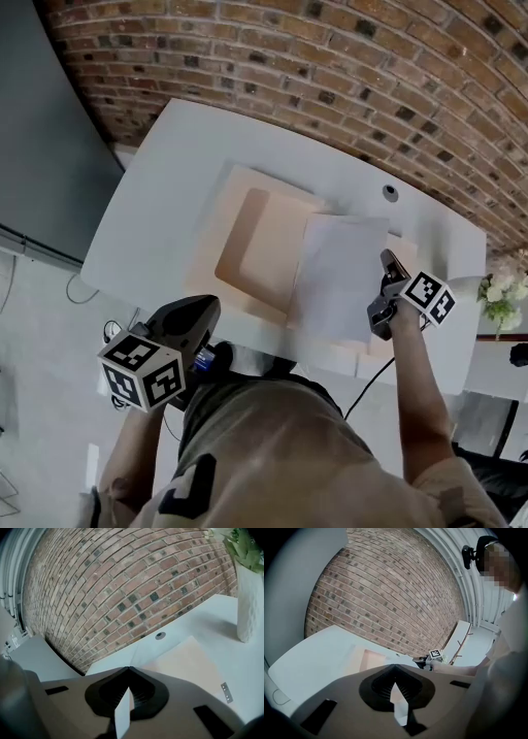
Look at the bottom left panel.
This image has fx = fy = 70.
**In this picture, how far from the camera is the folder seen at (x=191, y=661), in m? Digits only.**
0.159

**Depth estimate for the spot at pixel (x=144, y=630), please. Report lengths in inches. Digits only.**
17.3

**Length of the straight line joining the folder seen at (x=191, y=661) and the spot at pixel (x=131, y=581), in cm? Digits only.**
41.9

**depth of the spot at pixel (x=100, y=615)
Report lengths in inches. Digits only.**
15.9

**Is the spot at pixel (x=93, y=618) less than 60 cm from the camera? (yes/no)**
yes

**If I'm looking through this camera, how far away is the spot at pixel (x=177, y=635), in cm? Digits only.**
27.7

